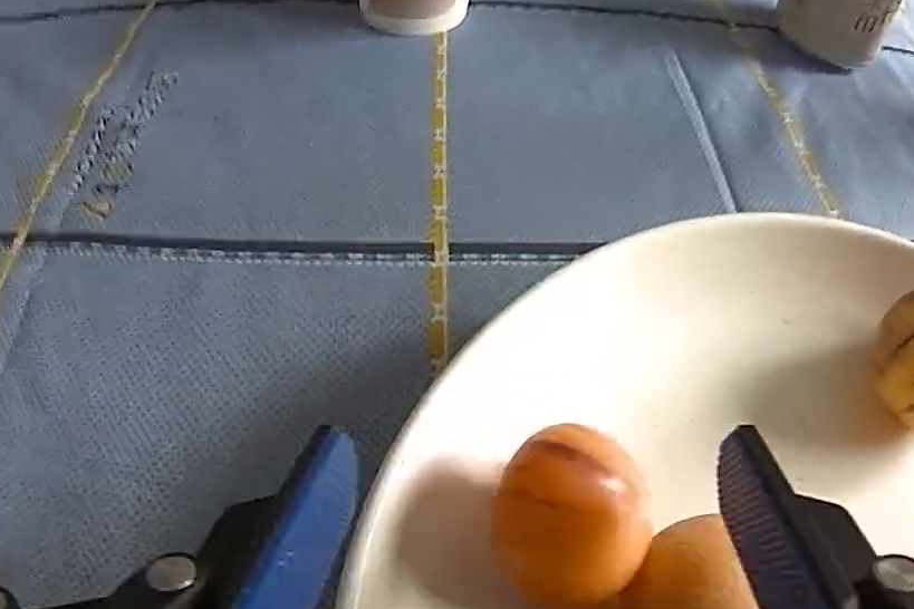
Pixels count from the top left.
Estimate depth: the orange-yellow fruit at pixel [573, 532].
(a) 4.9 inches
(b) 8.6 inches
a

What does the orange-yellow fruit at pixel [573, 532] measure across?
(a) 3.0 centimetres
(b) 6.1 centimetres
a

